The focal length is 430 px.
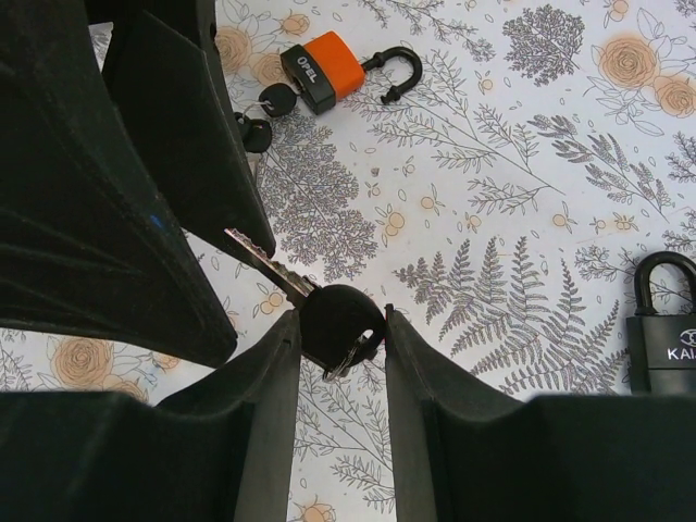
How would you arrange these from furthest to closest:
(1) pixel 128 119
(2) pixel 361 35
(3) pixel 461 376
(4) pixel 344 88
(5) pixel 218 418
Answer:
(2) pixel 361 35
(4) pixel 344 88
(1) pixel 128 119
(3) pixel 461 376
(5) pixel 218 418

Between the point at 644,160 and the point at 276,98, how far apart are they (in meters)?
0.25

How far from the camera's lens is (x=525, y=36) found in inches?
11.95

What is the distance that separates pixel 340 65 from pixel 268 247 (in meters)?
0.17

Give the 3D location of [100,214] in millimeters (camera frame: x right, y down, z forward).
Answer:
(-53, -11, 91)

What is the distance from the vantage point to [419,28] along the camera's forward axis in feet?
1.01

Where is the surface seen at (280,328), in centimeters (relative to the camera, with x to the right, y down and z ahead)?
(-2.0, 1.8, 12.3)

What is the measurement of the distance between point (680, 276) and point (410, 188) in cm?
18.4

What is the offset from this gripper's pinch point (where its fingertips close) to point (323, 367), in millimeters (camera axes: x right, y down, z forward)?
(-7, 16, 1)

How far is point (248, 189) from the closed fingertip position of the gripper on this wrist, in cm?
5.8

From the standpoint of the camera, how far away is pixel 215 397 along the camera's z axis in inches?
2.96

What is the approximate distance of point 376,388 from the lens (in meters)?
0.27

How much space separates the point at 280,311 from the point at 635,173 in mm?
257

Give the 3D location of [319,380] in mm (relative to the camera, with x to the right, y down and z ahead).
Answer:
(-19, 73, 274)

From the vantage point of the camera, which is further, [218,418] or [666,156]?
[666,156]

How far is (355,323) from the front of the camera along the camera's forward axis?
0.14 m

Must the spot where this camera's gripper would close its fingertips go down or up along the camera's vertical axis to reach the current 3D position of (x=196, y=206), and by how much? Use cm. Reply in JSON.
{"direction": "up", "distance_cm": 4.1}

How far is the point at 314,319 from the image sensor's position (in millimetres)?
143

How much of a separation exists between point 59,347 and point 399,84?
0.966 ft

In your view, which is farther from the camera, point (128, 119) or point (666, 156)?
point (666, 156)

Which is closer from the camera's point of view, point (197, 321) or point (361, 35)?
point (197, 321)

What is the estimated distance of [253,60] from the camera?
30.8 centimetres

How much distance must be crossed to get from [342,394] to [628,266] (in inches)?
8.03

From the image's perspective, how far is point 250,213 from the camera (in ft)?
0.51

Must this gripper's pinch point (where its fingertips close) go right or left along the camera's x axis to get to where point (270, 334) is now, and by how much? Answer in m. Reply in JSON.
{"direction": "left", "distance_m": 0.020}

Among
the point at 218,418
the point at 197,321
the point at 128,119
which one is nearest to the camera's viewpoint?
the point at 218,418

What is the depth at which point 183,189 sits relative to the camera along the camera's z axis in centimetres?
15.2
